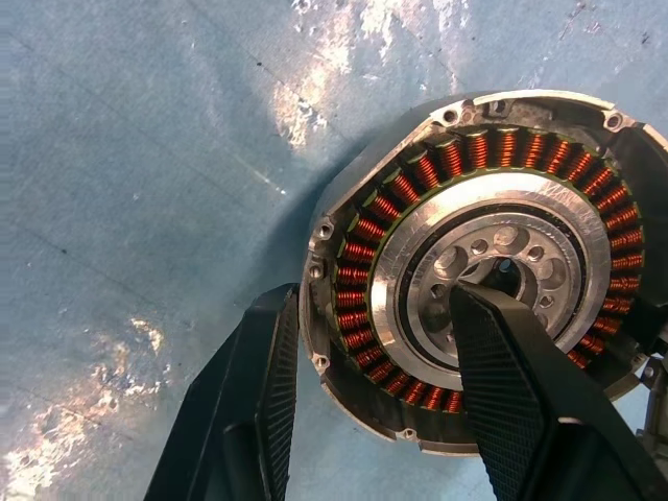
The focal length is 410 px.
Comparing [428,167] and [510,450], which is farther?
[428,167]

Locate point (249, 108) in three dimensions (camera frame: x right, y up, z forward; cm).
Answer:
(-2.1, 3.8, 11.0)

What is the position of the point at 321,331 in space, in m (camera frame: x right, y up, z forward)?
(-0.002, -0.021, 0.106)

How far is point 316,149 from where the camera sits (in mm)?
116

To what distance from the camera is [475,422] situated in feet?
0.28

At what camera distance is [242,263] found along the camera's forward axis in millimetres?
120

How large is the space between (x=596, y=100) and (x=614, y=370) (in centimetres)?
6.9

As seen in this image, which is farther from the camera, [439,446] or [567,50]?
[567,50]

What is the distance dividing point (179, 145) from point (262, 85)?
27 mm

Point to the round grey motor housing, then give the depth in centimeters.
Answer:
(475, 272), 10.6 centimeters

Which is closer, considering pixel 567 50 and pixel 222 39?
pixel 222 39

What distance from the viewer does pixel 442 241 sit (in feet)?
0.32

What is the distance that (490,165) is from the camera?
0.304ft

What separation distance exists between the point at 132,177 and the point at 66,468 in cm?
9.1

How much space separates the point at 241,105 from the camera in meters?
0.11

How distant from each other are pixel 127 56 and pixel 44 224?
1.89 inches

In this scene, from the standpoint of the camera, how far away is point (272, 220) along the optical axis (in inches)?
4.65

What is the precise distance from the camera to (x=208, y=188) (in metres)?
0.11
